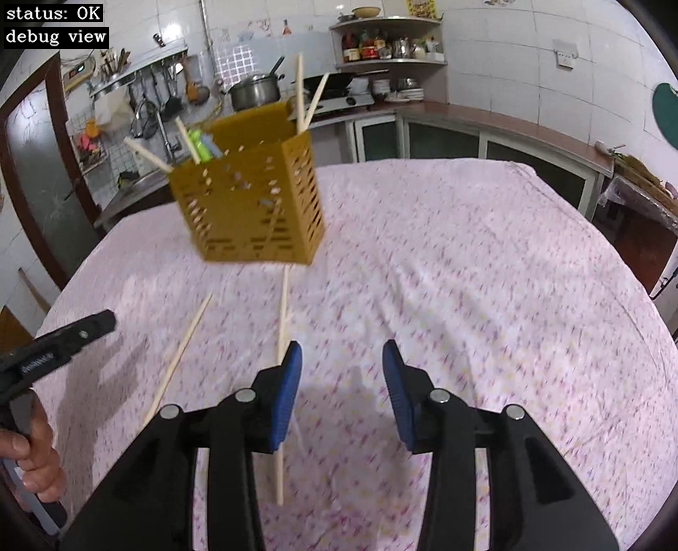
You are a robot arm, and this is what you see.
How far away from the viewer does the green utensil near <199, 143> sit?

Close to 26.4 cm.

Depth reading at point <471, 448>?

Roughly 5.1 cm from the viewpoint.

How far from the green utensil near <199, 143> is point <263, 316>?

Just about 23.5 cm.

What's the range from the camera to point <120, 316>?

It's about 25.3 cm away.

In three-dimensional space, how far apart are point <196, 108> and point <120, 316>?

Around 140.0 cm, point to point.

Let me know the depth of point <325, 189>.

42.1 cm.

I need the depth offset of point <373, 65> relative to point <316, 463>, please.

Point <373, 65> is 125.2 cm farther back.

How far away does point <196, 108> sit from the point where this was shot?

About 107.7 cm from the camera.

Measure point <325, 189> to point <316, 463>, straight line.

They're about 39.3 cm apart.

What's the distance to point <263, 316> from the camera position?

Close to 23.2 cm.

